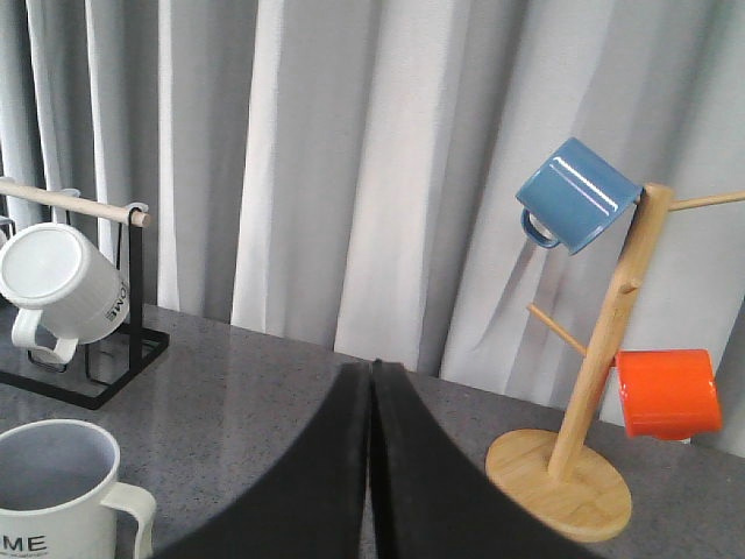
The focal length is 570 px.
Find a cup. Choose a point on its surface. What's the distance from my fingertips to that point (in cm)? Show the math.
Where the fingertips would meet: pixel (383, 423), depth ≈ 11.7 cm
Cup: pixel (575, 195), depth ≈ 42.8 cm
Forward = object depth - fingertip depth = 42.8 - 11.7 = 31.1 cm
Right of the fingertips ≈ 15.1 cm
Down from the fingertips ≈ -8.5 cm
Straight-line distance = sqrt(forward^2 + right^2 + down^2) = sqrt(31.1^2 + 15.1^2 + (-8.5)^2) = 35.6 cm
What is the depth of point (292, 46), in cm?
58.1
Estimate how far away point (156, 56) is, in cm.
65.2
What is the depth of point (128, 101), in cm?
68.2
